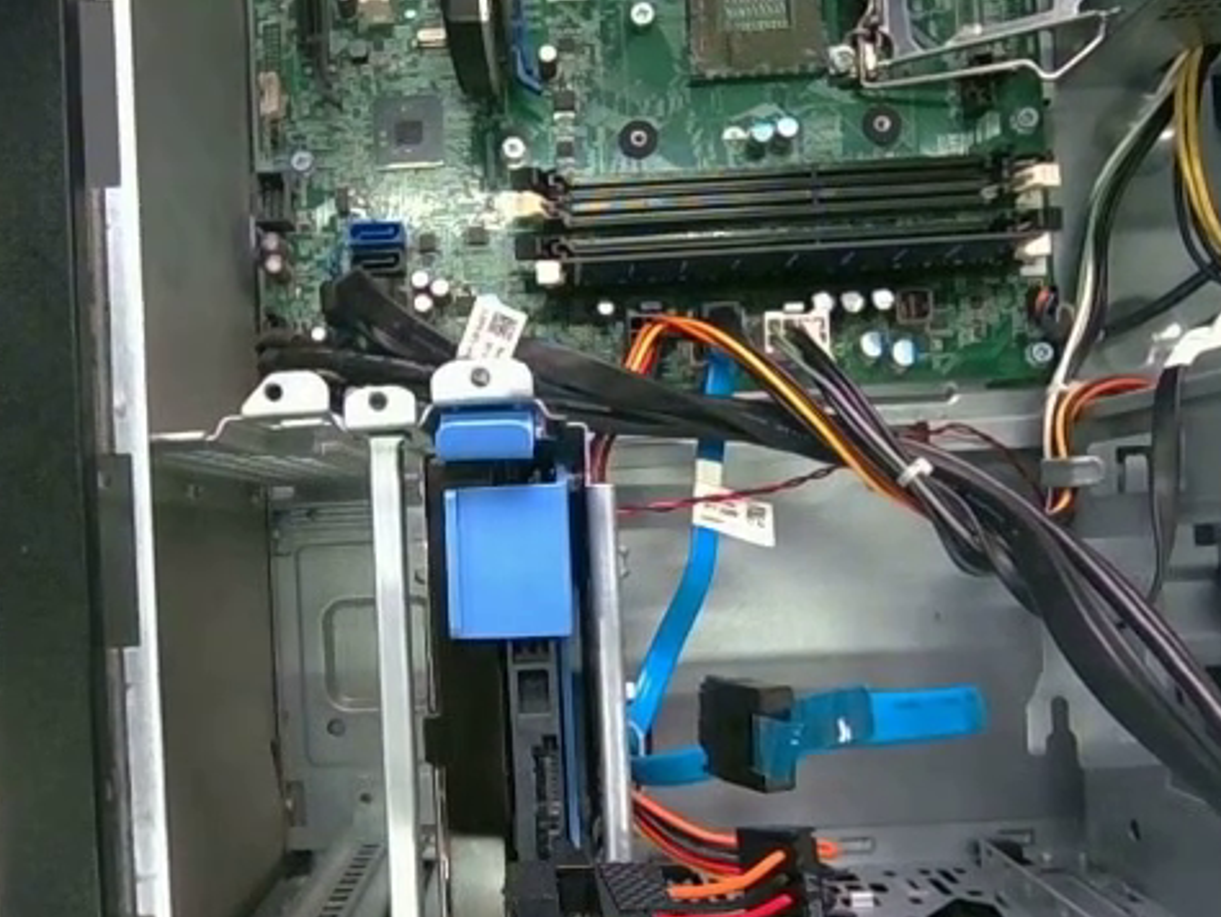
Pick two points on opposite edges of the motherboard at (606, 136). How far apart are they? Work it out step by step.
True size ~ 24.3 cm
Edge pixels: (256, 136), (1047, 136)
Size in pixels = 1047 - 256 = 791 px
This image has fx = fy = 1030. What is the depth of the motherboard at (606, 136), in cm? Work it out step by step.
Distance = focal length * true size / size in pixels = 1030 * 24.3 / 791 = 31.6 cm
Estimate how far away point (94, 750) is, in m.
0.162
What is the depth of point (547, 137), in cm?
31.7
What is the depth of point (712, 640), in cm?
33.0
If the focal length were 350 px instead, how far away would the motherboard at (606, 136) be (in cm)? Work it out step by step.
Distance = focal length * true size / size in pixels = 350 * 24.3 / 791 = 10.8 cm
